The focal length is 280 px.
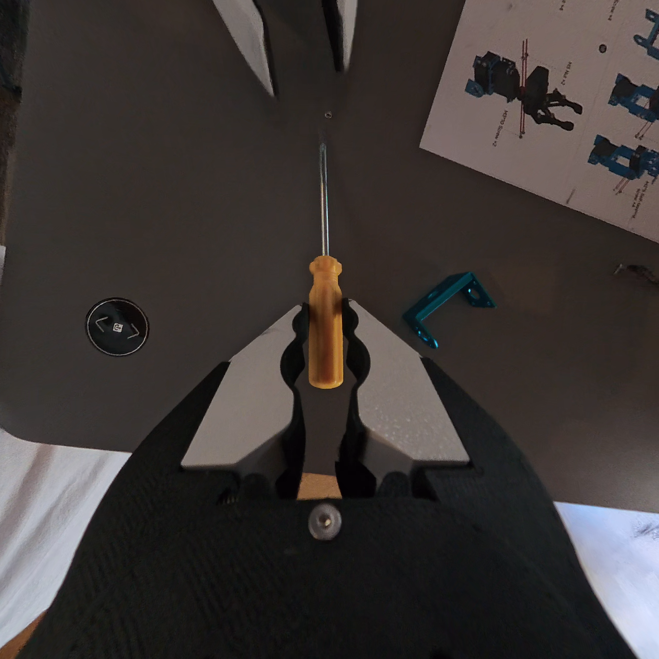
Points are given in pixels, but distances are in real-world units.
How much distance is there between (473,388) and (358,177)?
158 millimetres

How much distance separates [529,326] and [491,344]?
2.9 centimetres

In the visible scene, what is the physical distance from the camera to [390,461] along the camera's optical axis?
2.63 inches

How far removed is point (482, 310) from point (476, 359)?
0.034 meters

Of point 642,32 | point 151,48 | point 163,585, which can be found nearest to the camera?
point 163,585

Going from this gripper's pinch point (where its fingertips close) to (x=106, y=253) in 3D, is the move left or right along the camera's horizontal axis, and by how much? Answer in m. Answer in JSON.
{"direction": "left", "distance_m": 0.128}

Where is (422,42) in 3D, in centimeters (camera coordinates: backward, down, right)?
(-16.8, -17.5, 5.6)

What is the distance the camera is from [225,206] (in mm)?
166

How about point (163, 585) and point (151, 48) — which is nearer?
point (163, 585)

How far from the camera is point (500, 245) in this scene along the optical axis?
0.183 metres

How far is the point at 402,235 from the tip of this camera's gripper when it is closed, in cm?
7.1

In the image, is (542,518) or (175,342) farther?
(175,342)

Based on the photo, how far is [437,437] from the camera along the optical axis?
69 mm

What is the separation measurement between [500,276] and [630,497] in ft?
0.641

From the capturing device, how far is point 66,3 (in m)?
0.150

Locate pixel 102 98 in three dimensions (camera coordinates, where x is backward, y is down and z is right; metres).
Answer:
(-0.155, -0.130, -0.127)

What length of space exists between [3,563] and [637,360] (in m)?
0.453

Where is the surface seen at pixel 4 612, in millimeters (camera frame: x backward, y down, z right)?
(-196, 201, -230)

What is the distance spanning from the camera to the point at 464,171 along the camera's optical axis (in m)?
0.177

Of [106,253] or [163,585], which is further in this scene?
[106,253]

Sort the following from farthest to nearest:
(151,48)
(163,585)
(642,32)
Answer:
(642,32), (151,48), (163,585)

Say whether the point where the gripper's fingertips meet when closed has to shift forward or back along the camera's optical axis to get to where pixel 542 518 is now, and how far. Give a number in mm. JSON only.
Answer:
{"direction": "back", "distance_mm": 99}

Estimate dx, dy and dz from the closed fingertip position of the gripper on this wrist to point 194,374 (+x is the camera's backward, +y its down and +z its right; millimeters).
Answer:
(-18, 41, -82)

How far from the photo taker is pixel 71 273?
160 mm

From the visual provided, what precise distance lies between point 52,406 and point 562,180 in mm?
351

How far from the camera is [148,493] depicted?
58 mm

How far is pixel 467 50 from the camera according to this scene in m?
0.171
